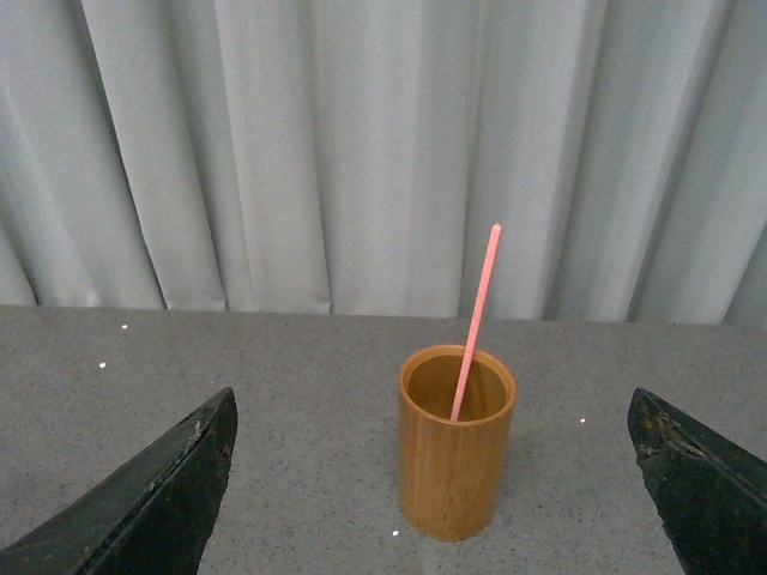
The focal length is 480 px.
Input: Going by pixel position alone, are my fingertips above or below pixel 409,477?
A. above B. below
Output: A
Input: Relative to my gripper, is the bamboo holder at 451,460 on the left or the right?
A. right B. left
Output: A
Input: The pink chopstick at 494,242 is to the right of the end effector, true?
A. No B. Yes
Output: B
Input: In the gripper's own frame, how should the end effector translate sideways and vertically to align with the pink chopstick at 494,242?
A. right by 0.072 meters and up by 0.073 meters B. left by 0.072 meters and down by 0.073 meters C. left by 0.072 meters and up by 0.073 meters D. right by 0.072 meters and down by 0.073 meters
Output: D
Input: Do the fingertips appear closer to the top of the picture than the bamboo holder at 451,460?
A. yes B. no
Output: A
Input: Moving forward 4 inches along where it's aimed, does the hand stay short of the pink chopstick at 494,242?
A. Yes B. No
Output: A
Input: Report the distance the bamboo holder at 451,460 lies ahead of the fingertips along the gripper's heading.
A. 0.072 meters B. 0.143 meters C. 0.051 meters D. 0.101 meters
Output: B
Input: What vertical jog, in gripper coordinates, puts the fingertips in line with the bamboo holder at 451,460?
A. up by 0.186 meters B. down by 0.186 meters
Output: B
